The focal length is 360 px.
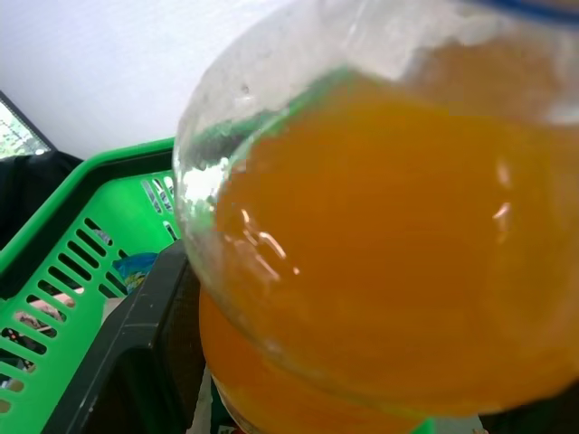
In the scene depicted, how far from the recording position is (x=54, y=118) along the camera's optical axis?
2.516ft

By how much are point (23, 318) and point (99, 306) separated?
0.182 feet

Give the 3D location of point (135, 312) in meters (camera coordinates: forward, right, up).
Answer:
(0.064, -0.028, -0.017)

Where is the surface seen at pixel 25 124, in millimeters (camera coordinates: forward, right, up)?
(822, -617, 222)

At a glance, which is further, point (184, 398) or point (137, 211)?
point (137, 211)

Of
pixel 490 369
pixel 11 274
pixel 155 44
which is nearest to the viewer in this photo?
pixel 490 369

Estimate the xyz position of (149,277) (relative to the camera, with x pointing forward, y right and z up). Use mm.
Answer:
(71, -28, -12)

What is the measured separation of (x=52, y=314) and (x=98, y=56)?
20.53 inches

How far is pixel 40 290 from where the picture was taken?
279 mm

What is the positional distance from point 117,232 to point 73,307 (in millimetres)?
77

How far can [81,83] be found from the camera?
0.677 meters

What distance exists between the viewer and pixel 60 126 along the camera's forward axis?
779mm

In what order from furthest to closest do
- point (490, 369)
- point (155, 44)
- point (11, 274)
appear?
point (155, 44) → point (11, 274) → point (490, 369)

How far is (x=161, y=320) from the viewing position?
6.2 centimetres

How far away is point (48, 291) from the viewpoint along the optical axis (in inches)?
11.42

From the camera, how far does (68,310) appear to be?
0.291 metres

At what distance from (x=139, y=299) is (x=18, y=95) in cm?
90.0

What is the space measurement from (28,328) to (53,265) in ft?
0.169

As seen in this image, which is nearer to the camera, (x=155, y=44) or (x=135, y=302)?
(x=135, y=302)

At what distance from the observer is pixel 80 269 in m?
0.312

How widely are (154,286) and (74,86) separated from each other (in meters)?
0.781

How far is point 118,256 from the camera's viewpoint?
340mm
